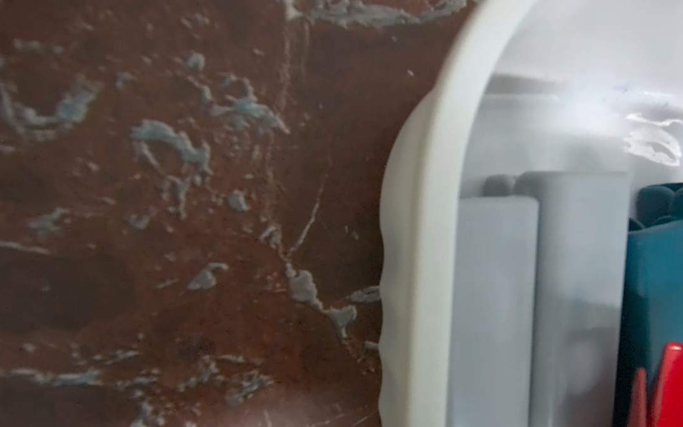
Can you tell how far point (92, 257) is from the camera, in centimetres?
~10.9 cm

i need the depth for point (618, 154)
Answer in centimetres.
~13.2 cm

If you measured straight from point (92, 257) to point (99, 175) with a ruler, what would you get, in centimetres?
~1.8 cm

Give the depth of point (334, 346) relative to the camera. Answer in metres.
~0.121 m

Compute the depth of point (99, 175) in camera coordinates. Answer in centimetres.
~10.9 cm

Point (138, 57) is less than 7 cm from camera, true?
no

